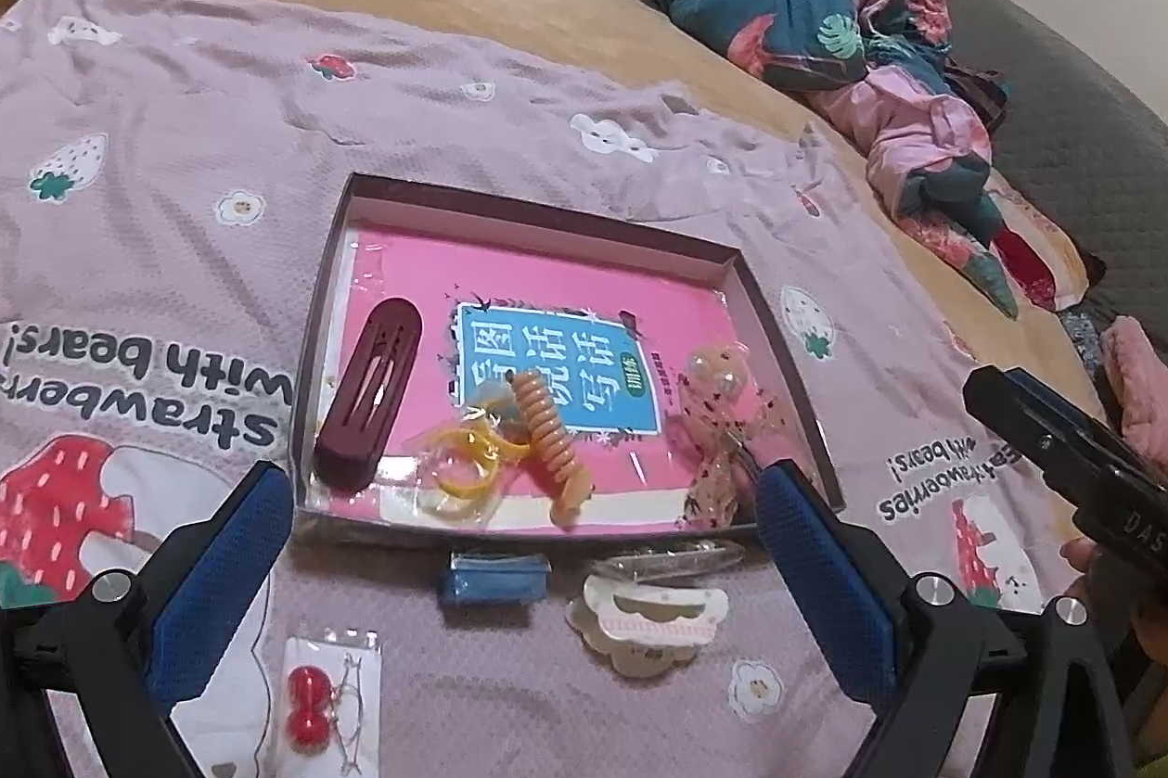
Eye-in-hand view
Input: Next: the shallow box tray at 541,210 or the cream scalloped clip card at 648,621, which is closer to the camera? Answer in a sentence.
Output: The shallow box tray at 541,210 and the cream scalloped clip card at 648,621 differ in depth, and the closer of them is the cream scalloped clip card.
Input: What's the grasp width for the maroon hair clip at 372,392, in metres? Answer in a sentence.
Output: To grasp the maroon hair clip at 372,392, the gripper must open about 0.034 metres.
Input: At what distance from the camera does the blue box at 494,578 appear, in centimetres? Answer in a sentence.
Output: Along the camera's viewing axis, the blue box at 494,578 is 22.2 centimetres out.
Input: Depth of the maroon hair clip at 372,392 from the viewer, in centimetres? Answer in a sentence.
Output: The maroon hair clip at 372,392 appears at a camera distance of 28.3 centimetres.
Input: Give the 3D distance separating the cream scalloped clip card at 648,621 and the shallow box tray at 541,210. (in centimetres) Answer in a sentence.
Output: Taking depth into account, the cream scalloped clip card at 648,621 and the shallow box tray at 541,210 are 27.2 centimetres apart.
